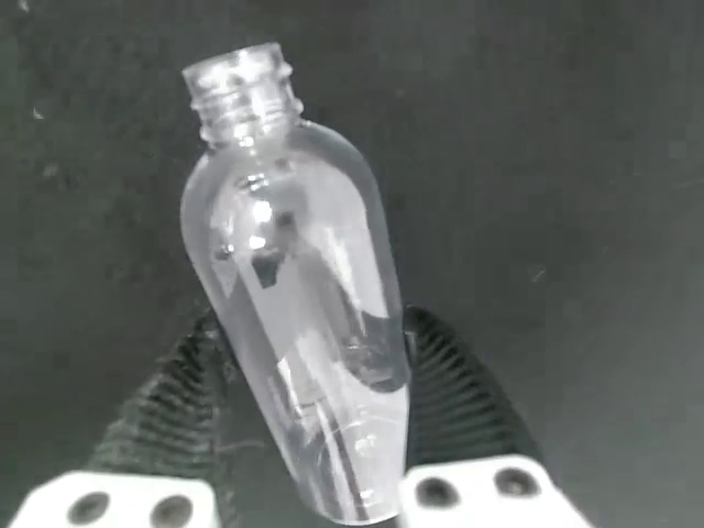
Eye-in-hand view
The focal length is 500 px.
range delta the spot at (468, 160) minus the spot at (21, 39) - 0.03 metres.
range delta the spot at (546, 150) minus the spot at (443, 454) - 0.05 metres.
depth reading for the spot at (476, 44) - 0.12 metres.
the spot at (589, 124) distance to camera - 0.13 metres.
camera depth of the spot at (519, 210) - 0.14 metres.
